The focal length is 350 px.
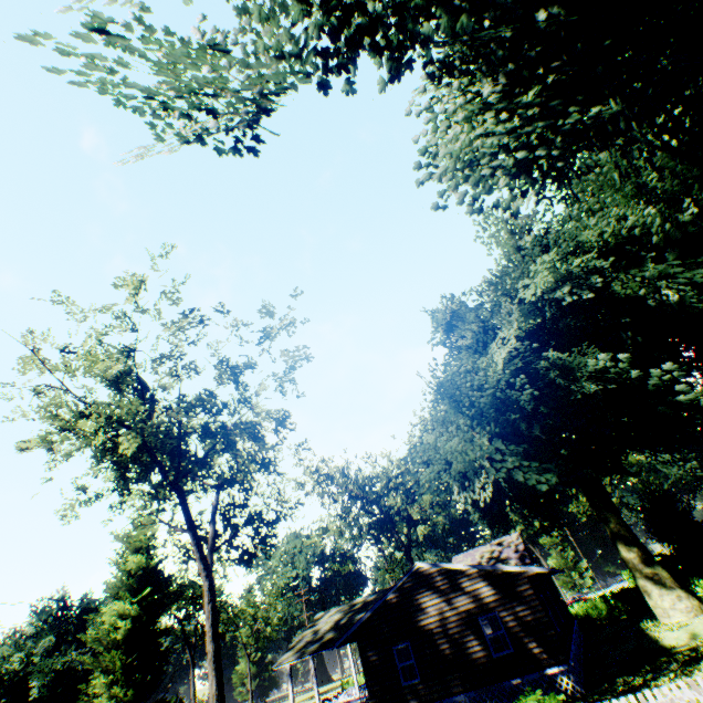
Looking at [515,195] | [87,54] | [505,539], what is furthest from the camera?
[505,539]

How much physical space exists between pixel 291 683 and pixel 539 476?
63.0ft

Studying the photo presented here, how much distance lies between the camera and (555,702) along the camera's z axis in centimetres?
853

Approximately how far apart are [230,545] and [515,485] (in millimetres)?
21570

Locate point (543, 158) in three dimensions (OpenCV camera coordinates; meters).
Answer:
(4.70, -4.72, 8.65)

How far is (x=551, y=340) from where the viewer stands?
2246 cm

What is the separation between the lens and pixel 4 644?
179 ft

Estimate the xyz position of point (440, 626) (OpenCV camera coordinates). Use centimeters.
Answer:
(469, 1446, 1862)

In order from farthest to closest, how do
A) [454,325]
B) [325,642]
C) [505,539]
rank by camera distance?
[505,539] → [454,325] → [325,642]

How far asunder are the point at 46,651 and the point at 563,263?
287ft

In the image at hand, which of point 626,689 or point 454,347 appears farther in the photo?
point 454,347

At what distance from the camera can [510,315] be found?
29.6m

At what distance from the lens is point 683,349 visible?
2859cm

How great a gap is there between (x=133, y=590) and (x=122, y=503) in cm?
843

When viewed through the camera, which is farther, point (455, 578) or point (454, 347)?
point (454, 347)

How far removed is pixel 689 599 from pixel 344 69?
101 ft

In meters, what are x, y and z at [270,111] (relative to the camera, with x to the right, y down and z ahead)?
(-1.78, -5.28, 7.77)

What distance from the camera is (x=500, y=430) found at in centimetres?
2463

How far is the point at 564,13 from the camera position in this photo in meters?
8.36

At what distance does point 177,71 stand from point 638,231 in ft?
74.0

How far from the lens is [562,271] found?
21483 mm

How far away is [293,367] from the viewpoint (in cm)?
2074

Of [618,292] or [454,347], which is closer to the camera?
[618,292]
